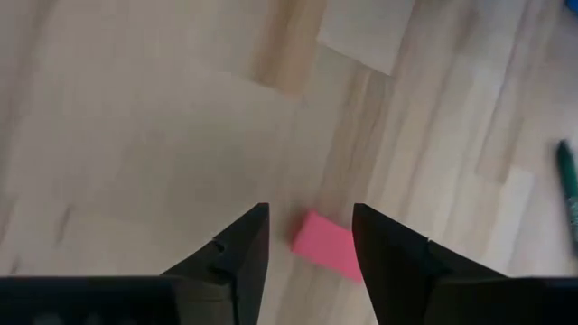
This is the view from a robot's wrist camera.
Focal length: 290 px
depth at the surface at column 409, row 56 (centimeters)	14.0
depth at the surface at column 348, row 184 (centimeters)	13.6
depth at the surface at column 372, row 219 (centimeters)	9.1
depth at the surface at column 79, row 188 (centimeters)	10.3
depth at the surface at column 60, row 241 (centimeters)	10.2
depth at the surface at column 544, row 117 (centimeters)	17.4
